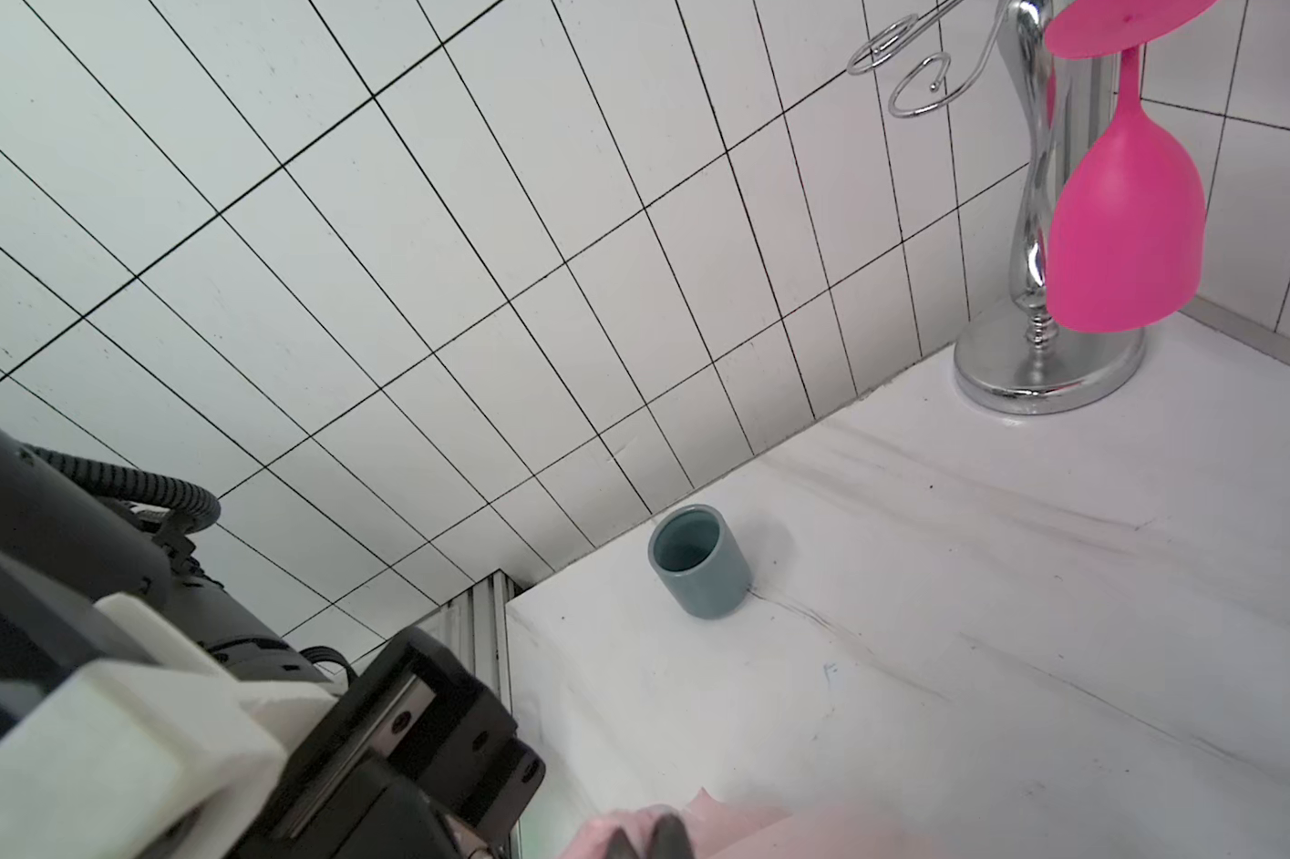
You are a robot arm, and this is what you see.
camera depth of the grey-blue cup at (702, 594) (cm) = 54.3
the grey-blue cup at (702, 594) maximum length (cm) = 10.0
the grey-blue cup at (702, 594) aperture needed (cm) = 7.1
